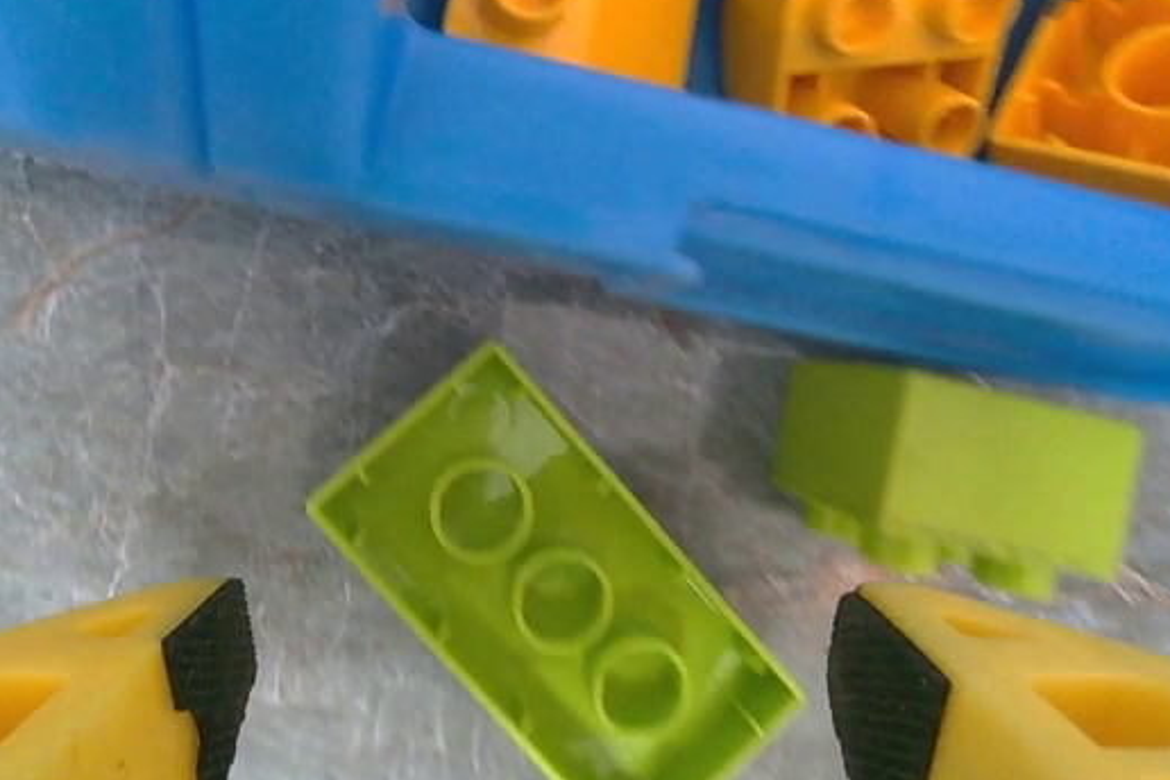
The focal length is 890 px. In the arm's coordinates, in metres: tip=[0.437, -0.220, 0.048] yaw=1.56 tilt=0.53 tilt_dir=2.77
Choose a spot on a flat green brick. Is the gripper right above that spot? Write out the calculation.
Flat green brick: at (554, 599)
Spot straight below the gripper: (511, 573)
Offset right in the picture ~ 0.005 m
Offset up in the picture ~ -0.004 m
Picture right, in the arm's axes = (cos(yaw), sin(yaw)) = (cos(1.56), sin(1.56)) = (0.011, 1.000)
Picture up, in the arm's axes = (-sin(yaw), cos(yaw)) = (-1.000, 0.011)
Move = offset right * picture right + offset up * picture up = 0.005 * (0.011, 1.000) + (-0.004) * (-1.000, 0.011) = (0.004, 0.005) m
Target = tip + move = (0.437, -0.220) + (0.004, 0.005) = (0.441, -0.215) m
Length of the move = sqrt(0.004**2 + 0.005**2) = 0.006 m
Lined up (within 0.02 m)? 0.006 < 0.02, so yes
